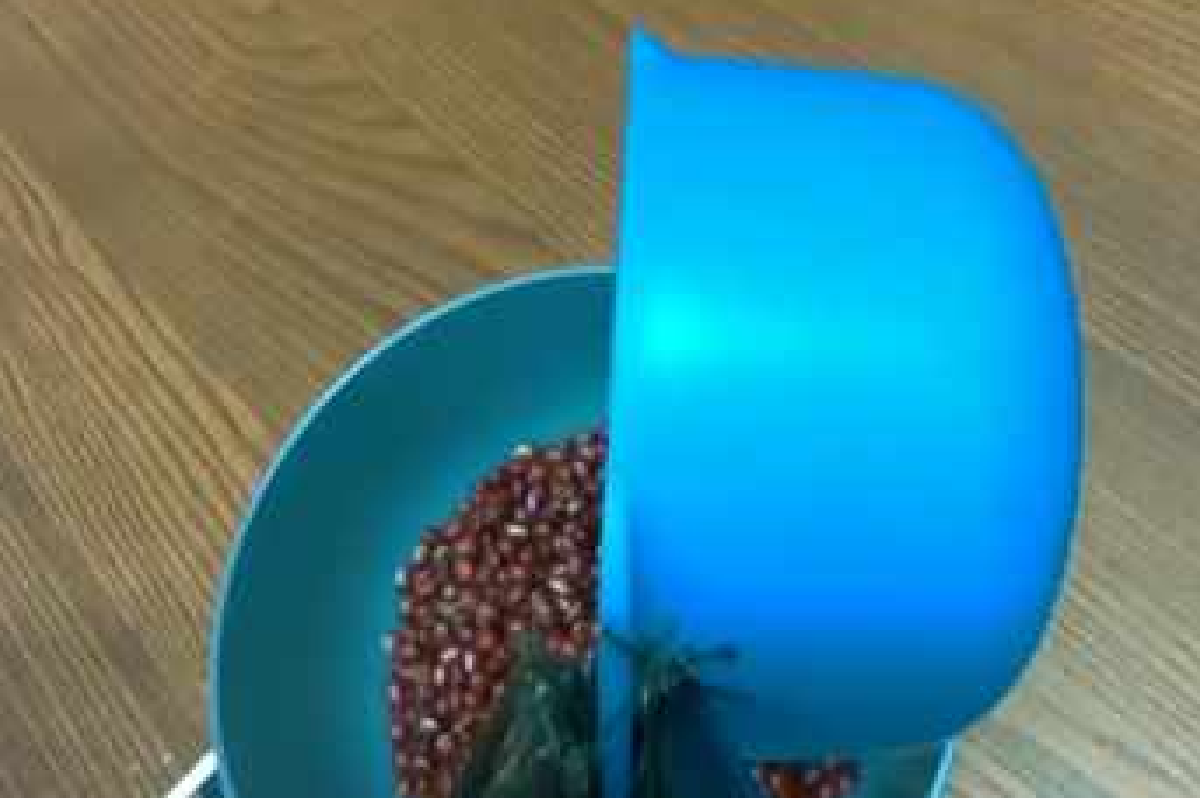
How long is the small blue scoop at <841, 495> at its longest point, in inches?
Around 2.8 in long.
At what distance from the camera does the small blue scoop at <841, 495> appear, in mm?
It's 100 mm away.
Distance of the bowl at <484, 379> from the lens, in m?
Roughly 0.310 m from the viewpoint.
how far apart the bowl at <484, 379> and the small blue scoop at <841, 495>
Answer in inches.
~8.6 in
